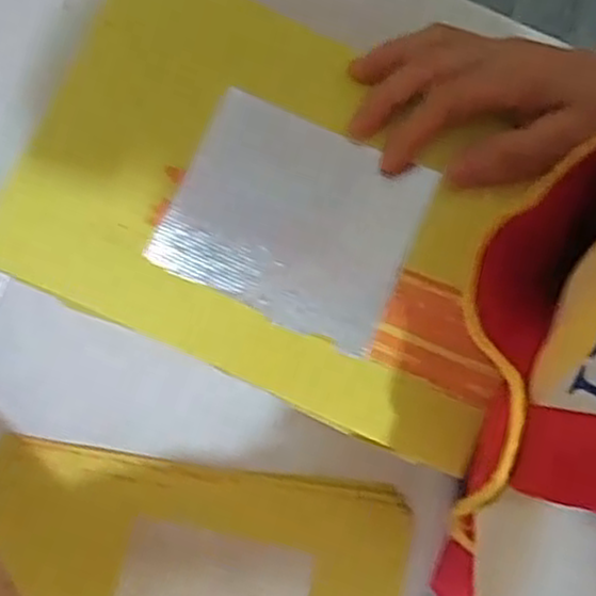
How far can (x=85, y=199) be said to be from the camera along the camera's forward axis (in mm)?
339

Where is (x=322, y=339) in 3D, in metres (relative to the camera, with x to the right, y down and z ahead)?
(0.010, 0.017, 0.343)

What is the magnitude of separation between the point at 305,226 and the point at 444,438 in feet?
0.353

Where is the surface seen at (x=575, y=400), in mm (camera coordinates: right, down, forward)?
(77, 28, 225)

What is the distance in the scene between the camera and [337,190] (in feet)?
1.165

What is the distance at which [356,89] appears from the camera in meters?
0.359

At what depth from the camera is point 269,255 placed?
1.154 feet

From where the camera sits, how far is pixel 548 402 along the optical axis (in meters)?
0.234

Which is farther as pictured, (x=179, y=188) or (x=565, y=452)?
(x=179, y=188)

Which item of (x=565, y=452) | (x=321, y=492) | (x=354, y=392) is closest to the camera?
(x=565, y=452)

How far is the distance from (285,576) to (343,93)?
0.266m

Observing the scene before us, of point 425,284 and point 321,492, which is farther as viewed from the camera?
point 321,492

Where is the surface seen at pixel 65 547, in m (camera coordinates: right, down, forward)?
(-0.129, 0.136, 0.451)

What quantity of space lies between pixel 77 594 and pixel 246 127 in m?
0.274

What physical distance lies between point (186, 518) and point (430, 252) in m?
0.219

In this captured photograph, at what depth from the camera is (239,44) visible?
0.351 metres

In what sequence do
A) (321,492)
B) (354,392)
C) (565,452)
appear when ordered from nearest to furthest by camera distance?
(565,452) < (354,392) < (321,492)

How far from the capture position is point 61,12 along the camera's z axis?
1.596 feet

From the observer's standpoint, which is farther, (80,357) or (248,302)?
(80,357)

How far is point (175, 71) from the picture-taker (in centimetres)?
34.5

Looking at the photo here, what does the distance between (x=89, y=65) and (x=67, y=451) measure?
22.7 centimetres

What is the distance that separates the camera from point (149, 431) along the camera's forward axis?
46.8 centimetres

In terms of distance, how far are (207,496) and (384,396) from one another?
0.545 ft
